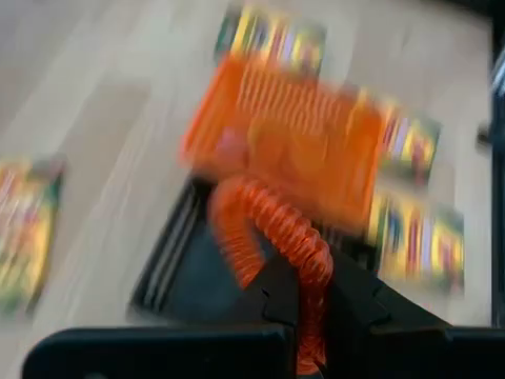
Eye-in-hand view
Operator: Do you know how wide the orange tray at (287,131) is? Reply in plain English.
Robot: It measures about 10.1 cm.
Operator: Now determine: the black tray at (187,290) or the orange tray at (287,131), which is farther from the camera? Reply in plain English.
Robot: Farther: the orange tray
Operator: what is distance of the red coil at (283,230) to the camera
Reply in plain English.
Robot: Estimated at 8.8 cm.
